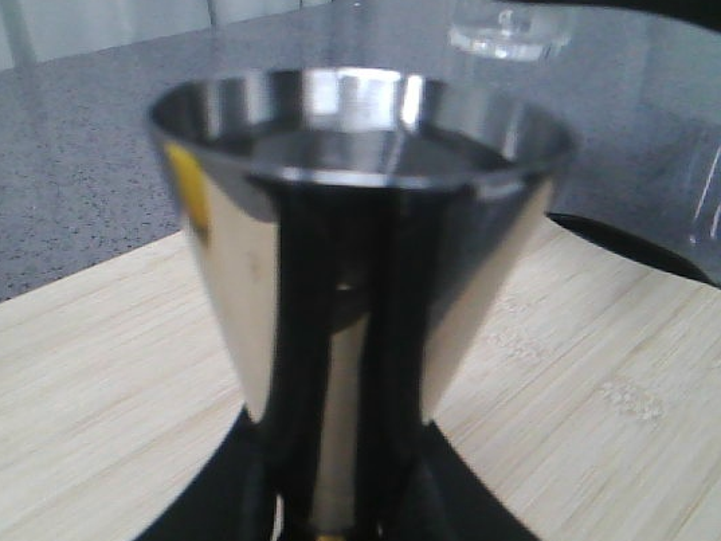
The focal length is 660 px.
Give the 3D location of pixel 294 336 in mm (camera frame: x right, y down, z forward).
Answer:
(-7, 7, 68)

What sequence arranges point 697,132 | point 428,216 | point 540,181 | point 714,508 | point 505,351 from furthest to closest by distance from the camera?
1. point 697,132
2. point 505,351
3. point 714,508
4. point 540,181
5. point 428,216

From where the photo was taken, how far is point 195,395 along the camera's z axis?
22.2 cm

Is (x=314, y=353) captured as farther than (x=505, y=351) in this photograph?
No

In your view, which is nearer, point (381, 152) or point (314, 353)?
point (314, 353)

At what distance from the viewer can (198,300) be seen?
0.264 m

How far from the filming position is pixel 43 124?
0.439 meters

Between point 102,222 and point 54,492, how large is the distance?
18.2 cm

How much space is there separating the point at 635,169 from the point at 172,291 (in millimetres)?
295

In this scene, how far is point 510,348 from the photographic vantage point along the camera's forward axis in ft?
0.812

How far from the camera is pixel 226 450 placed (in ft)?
0.280

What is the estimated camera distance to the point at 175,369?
23.1 cm

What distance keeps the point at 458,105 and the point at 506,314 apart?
171 mm

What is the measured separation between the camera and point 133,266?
0.919 feet

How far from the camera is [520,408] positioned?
0.223 m

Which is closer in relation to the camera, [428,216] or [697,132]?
[428,216]

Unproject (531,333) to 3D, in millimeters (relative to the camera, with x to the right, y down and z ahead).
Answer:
(65, 24, 255)

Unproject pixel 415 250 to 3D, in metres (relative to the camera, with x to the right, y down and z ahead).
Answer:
(0.005, -0.002, 0.062)

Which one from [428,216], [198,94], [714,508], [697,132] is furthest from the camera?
[697,132]

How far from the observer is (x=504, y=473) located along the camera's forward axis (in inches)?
7.95

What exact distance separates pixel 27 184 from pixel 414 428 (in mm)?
354

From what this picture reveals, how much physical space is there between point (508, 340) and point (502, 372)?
0.059 feet

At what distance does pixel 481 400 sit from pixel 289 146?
0.154 meters
